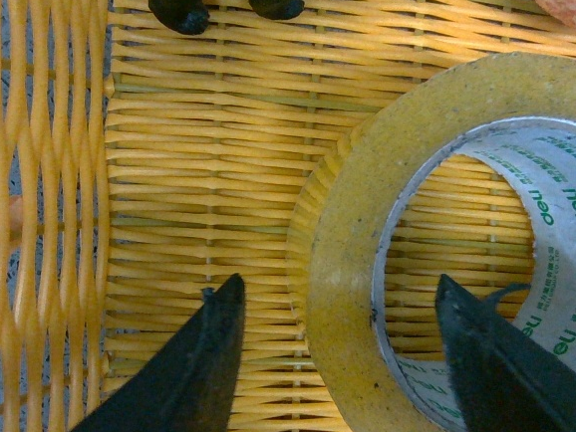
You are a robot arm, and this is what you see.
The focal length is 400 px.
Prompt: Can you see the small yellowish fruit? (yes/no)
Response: no

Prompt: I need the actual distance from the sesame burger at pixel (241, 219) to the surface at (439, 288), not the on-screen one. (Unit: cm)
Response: no sesame burger in view

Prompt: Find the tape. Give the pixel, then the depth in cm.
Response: (344, 221), 8.7 cm

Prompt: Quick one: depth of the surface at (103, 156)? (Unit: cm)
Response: 12.7 cm

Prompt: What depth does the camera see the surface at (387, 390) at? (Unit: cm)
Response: 9.0 cm

